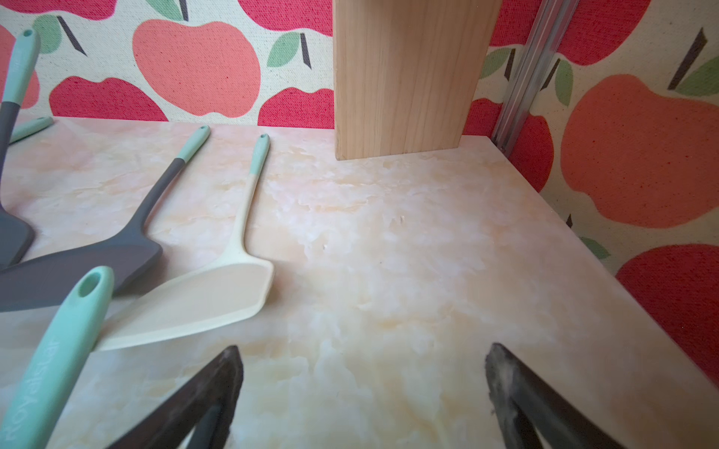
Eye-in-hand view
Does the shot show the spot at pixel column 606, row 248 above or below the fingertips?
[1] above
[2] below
1
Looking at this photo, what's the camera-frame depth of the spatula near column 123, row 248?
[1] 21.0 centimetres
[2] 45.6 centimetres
1
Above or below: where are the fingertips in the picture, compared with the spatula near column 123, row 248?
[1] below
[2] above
1
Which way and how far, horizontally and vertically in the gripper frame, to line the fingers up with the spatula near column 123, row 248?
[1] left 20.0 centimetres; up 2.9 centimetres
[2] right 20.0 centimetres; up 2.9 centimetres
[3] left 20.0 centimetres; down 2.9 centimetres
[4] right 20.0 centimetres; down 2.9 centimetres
3
